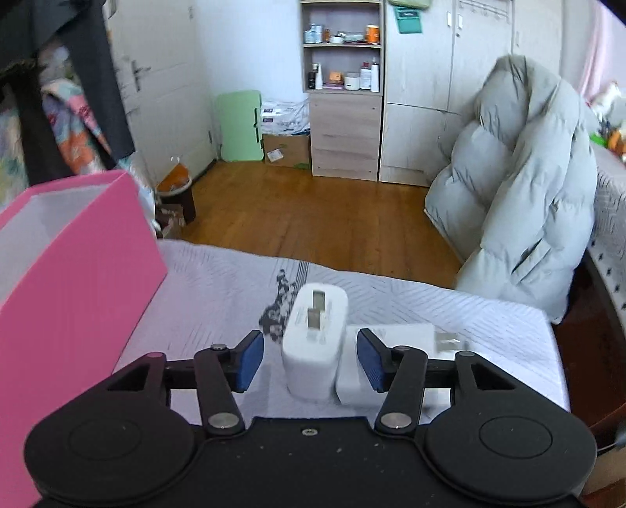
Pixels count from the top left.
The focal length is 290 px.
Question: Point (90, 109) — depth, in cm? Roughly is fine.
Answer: Depth: 65 cm.

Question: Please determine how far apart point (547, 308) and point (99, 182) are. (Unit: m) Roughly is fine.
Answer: The distance is about 0.96 m.

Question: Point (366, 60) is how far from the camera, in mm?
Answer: Close to 1484 mm.

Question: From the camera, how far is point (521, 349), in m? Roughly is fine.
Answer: The camera is 0.19 m from point (521, 349).

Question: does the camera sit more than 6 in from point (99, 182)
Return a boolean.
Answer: True

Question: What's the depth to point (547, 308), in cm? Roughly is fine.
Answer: About 62 cm from the camera.

